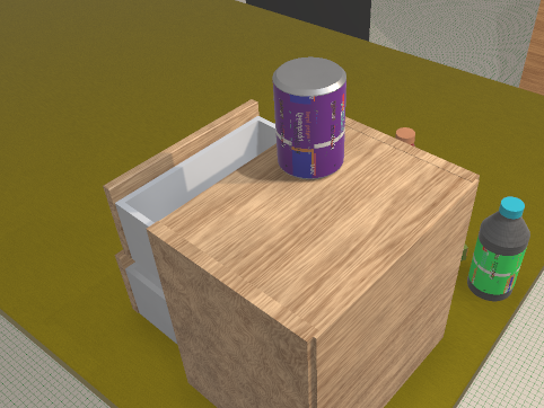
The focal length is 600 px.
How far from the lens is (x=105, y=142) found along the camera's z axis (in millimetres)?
1212

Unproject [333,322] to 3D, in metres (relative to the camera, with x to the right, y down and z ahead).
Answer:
(0.052, 0.100, 0.499)

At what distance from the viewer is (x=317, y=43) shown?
149.5cm

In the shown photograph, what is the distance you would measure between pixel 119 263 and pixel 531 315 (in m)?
1.561

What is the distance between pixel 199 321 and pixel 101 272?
0.362 meters

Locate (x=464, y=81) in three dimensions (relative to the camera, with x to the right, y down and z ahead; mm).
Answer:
(429, -273, 1322)

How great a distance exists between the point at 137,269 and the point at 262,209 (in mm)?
266

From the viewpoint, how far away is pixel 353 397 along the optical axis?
62.8 cm

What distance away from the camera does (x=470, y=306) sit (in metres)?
0.848

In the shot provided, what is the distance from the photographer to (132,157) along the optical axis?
117.0 centimetres

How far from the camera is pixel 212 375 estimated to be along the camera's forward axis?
0.698m

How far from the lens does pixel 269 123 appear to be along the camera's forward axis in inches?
31.57

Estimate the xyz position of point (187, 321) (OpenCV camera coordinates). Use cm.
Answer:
(-9.2, 13.0, 65.9)

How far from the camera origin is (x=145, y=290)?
30.88 inches

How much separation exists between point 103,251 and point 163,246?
0.419 m

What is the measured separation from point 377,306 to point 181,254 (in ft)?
0.634

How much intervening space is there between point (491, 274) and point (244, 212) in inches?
15.93

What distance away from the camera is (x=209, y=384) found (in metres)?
0.725
